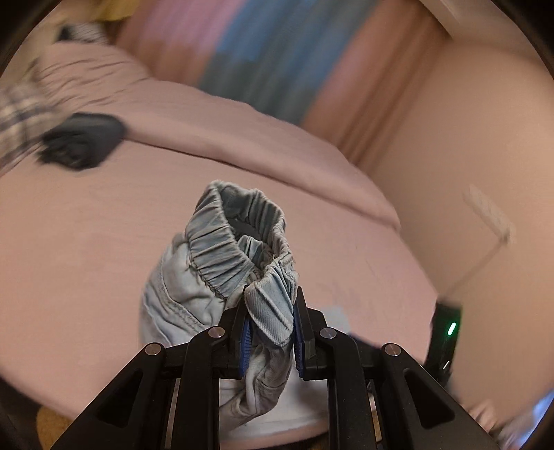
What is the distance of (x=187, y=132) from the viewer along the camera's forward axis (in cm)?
55.7

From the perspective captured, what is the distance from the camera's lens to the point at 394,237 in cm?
83.6

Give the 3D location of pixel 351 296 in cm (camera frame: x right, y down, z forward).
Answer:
(15.9, 12.6, 41.9)

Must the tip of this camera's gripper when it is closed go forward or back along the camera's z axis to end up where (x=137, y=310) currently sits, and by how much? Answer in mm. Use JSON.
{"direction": "forward", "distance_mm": 88}

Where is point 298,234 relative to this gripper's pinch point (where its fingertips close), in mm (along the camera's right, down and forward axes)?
(54, -39, 377)

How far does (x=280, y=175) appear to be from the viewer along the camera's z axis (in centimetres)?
69.7

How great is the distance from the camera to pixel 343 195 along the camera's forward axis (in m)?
0.794

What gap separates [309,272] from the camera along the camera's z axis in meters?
0.422

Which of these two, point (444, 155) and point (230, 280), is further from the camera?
point (444, 155)

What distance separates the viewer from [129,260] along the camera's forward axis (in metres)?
0.262

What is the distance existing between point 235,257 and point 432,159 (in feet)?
5.069

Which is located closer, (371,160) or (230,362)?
(230,362)

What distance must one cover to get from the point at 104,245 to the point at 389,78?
6.213ft

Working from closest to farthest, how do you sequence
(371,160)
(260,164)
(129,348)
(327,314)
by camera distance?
1. (129,348)
2. (327,314)
3. (260,164)
4. (371,160)

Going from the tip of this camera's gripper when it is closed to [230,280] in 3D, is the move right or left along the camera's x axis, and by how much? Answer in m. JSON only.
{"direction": "left", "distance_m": 0.025}

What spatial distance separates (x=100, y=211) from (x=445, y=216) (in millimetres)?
1528

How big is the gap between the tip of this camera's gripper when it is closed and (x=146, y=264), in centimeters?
23.8

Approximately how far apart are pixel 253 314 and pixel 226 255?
0.038 metres

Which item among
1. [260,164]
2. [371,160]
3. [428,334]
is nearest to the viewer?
[428,334]

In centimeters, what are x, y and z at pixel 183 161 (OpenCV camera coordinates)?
(-26.0, -21.2, 53.9)

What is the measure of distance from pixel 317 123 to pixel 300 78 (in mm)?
359

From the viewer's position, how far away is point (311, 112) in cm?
132.7

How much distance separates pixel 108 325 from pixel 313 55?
1.634m

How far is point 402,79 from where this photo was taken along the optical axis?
1.108 meters

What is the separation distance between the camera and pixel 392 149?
141.7 centimetres

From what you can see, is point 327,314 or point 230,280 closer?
point 230,280

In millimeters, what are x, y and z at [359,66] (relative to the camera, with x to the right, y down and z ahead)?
(613, -1240, 1110)
